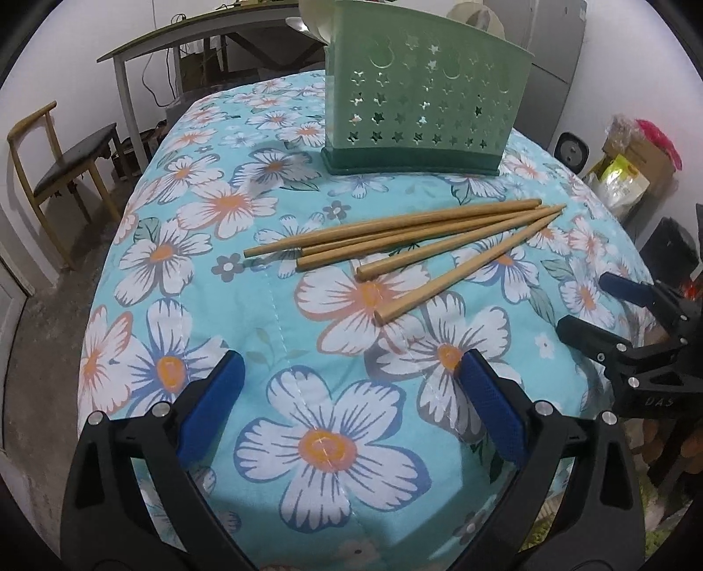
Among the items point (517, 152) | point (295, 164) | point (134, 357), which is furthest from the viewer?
point (517, 152)

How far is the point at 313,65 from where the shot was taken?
102.0 cm

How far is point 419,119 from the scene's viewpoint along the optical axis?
183 millimetres

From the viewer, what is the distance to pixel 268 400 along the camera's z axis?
9.4 cm

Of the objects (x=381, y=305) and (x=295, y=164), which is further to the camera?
(x=295, y=164)

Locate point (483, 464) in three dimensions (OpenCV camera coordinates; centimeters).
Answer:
(5.2, 7.3, 7.9)

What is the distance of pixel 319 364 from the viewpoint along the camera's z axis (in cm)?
10.7

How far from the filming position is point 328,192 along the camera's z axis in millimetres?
180

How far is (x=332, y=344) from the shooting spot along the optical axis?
0.114 meters

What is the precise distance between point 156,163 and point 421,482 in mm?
323

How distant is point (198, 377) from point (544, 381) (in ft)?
0.522

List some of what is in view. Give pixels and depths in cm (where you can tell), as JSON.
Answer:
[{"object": "wooden chair", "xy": [57, 162]}, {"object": "table", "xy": [145, 245], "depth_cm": 13.5}, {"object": "grey desk", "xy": [197, 34]}]

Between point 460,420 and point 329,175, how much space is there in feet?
0.604

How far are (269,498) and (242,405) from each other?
39mm

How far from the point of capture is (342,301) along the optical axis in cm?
12.8

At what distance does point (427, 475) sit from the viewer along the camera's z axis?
77 mm

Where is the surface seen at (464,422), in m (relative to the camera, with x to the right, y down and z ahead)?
(0.045, 0.058, 0.092)

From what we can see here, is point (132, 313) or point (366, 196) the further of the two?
point (366, 196)
